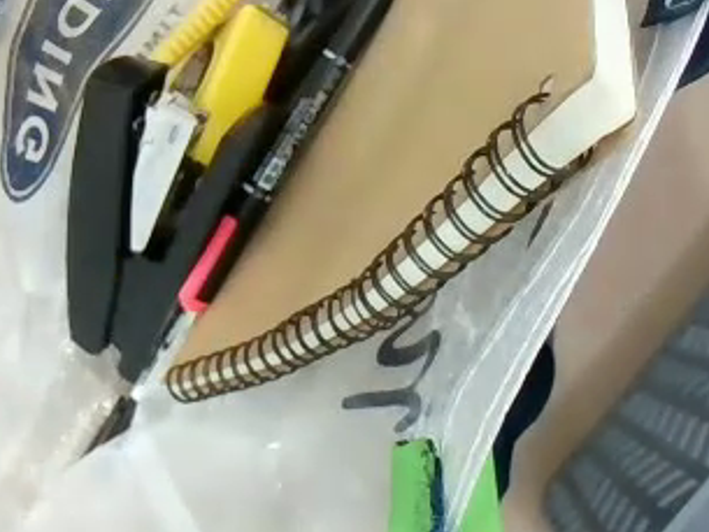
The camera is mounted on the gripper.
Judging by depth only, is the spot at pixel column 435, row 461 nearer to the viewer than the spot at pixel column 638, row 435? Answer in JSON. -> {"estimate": true}
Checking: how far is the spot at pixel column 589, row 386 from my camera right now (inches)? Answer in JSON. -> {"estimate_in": 14.0}
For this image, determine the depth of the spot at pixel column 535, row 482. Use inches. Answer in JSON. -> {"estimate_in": 14.0}
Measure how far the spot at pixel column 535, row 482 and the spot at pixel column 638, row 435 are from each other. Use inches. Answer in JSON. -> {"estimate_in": 2.4}
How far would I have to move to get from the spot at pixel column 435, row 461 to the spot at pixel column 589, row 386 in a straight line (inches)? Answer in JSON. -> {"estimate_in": 9.2}
